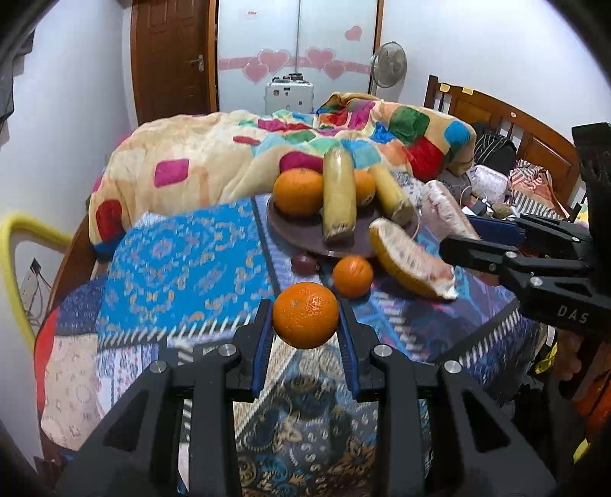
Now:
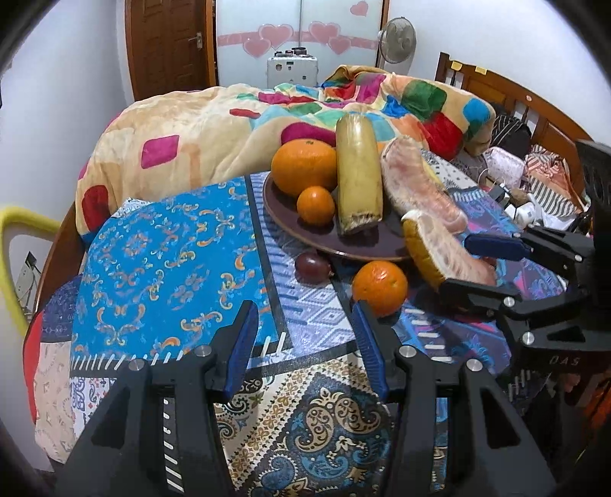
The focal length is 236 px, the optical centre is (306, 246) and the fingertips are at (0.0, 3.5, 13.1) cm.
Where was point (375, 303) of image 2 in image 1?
[348, 284]
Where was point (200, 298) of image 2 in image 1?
[219, 286]
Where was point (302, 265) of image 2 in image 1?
[296, 263]
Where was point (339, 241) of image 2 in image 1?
[324, 244]
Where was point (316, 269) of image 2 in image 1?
[306, 266]
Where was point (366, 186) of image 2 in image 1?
[343, 204]
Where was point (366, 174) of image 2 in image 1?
[343, 195]
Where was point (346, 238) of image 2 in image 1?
[330, 243]
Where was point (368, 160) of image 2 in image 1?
[346, 184]
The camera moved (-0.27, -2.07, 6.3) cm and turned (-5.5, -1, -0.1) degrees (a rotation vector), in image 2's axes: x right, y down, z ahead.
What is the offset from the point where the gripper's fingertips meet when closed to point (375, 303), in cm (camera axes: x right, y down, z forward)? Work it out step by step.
In image 1: (348, 284)
Lens distortion: small
Corrected for the turn = (348, 284) rotated by (5.5, 1, 0.1) degrees = (352, 261)
Parallax in y = 261 - 303 = -42 px
Pixels from centre = 261 - 246 = 15 px
Depth = (focal length · move down - pixels from centre · move ahead) / parallax = (236 · (-2.07) - 15 · 6.3) / (-42) = (-488.52 - 94.5) / (-42) = -583.02 / (-42) = 13.9 cm
Right of the camera ≈ 4.3 cm
Down from the camera ≈ 3.6 cm
From the fingertips = (right, down, depth) - fingertips = (4.3, 3.6, 13.9) - (0.0, 3.5, 13.1) = (4.3, 0.1, 0.8) cm
Between the fingers? maybe
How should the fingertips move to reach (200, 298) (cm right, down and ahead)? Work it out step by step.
In image 1: (219, 286)
Lens distortion: too large to triangulate
Depth by eye ≈ 15.7 cm
Right of the camera ≈ -7.8 cm
Down from the camera ≈ 3.8 cm
From the fingertips = (right, down, depth) - fingertips = (-7.8, 3.8, 15.7) - (0.0, 3.5, 13.1) = (-7.8, 0.3, 2.6) cm
Between the fingers? no
